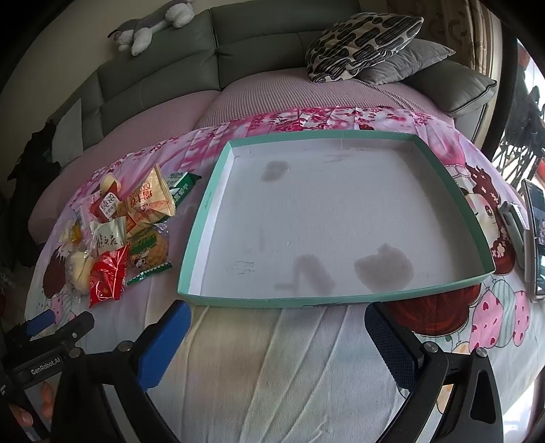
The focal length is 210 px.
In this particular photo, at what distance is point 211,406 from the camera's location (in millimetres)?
124

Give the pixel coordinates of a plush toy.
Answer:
(150, 27)

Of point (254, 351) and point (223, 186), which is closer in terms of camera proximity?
point (254, 351)

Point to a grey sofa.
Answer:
(258, 41)

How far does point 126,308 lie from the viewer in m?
0.185

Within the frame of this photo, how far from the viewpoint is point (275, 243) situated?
20.2 cm

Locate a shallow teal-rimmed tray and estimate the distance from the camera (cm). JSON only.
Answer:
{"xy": [268, 302], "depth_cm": 15.0}

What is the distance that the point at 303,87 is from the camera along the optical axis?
45.4 centimetres

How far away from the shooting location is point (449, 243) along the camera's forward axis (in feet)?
0.540

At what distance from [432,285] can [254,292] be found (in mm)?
163

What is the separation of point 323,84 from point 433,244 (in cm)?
51.4

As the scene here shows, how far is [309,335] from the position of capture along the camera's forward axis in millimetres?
150

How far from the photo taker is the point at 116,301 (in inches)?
7.58

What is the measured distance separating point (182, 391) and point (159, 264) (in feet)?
0.444

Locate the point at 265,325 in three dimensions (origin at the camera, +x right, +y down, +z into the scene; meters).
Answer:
(-0.008, 0.069, 0.161)

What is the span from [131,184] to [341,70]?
60.8cm

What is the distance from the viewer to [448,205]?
0.187 metres

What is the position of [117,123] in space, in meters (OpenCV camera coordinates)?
(-0.888, -0.654, 0.782)

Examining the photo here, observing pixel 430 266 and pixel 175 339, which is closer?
pixel 175 339

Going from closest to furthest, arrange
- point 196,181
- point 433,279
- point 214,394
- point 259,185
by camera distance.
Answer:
point 214,394, point 433,279, point 259,185, point 196,181
